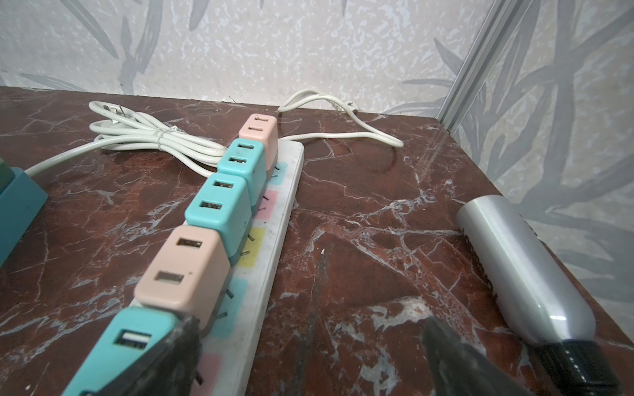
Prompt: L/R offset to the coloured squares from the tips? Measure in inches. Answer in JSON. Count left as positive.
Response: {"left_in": 1.6}

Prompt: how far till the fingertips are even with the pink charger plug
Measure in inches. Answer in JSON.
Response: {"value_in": 0.7}

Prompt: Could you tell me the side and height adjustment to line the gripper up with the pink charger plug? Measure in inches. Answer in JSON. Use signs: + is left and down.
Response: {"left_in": 2.3, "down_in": -0.5}

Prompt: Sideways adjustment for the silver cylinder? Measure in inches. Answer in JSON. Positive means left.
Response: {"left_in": -6.5}

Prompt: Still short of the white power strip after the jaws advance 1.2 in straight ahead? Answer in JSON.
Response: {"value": true}

